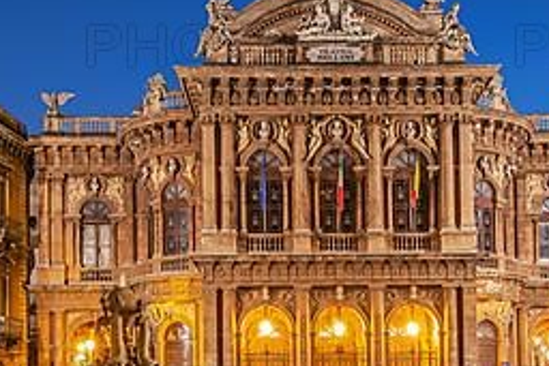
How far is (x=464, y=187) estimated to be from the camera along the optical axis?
144 ft

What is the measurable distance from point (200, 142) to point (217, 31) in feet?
14.5

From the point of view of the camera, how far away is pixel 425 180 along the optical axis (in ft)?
146

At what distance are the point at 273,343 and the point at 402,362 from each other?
191 inches

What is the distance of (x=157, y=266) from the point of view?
1827 inches

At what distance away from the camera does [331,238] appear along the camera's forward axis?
43849 millimetres

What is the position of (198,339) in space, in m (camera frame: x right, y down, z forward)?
(-2.85, 5.85, 44.08)

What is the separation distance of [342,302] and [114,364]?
25.7 m

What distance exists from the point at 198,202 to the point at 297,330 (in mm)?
6421

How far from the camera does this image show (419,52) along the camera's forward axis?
45.3m

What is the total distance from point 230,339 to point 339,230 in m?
5.76

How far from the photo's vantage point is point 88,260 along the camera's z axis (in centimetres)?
5008

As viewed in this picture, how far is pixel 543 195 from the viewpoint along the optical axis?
50320 mm

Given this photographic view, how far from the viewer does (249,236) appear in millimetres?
43785

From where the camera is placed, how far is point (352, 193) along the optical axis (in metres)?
44.6

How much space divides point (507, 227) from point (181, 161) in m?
13.5

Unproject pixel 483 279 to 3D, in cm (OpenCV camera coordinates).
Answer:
(802, 369, 4518)

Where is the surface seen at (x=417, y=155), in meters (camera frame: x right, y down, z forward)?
(5.34, -1.04, 44.47)
